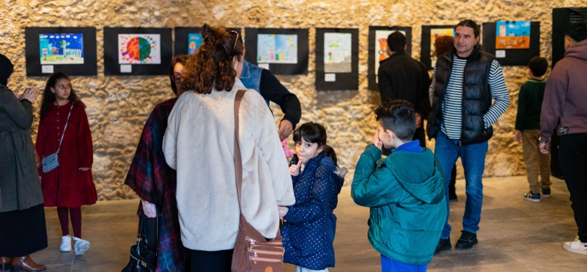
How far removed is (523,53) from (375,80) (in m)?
2.12

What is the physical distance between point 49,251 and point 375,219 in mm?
3090

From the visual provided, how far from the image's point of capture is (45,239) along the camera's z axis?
15.0 feet

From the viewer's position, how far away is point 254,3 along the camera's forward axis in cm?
711

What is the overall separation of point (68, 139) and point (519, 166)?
5888 mm

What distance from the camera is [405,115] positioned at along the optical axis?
3285 millimetres

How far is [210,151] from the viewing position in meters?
2.51

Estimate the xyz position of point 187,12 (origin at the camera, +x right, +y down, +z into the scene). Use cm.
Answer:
(-126, -146, 696)

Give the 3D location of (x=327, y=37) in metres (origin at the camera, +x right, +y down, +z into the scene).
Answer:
(0.42, -1.22, 7.32)

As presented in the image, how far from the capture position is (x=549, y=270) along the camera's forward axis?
4457 mm

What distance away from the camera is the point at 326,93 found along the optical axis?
746cm

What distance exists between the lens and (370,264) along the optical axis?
4.65 meters

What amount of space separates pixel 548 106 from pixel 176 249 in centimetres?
338

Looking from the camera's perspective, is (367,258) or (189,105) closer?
(189,105)

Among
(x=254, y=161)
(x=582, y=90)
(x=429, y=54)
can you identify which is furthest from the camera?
(x=429, y=54)

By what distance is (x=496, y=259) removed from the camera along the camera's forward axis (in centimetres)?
473

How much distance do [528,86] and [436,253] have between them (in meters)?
2.81

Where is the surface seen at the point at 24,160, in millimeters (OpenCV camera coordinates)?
(-2013, 185, 4398)

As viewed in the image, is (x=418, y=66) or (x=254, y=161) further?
(x=418, y=66)

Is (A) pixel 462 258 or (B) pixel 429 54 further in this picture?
(B) pixel 429 54

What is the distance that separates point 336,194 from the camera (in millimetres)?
3447

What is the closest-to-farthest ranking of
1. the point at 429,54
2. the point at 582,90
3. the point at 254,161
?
the point at 254,161
the point at 582,90
the point at 429,54

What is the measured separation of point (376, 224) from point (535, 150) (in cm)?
422
